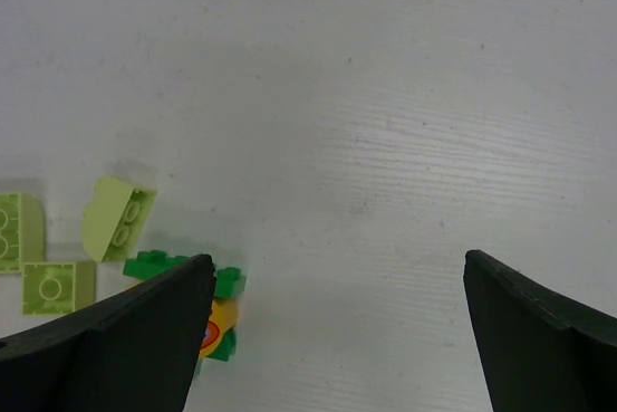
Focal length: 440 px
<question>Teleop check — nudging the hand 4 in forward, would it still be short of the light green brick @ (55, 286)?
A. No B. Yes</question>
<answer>A. No</answer>
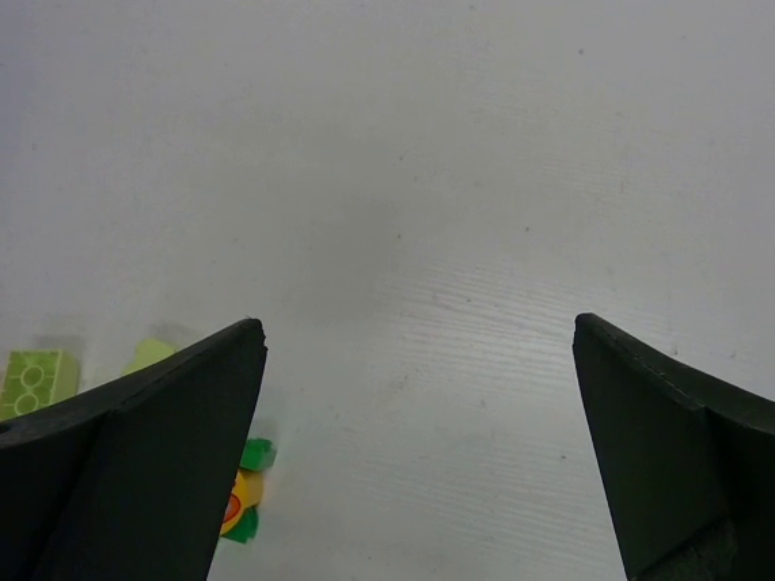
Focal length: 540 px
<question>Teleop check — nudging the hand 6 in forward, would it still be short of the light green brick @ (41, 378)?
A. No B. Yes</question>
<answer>A. No</answer>
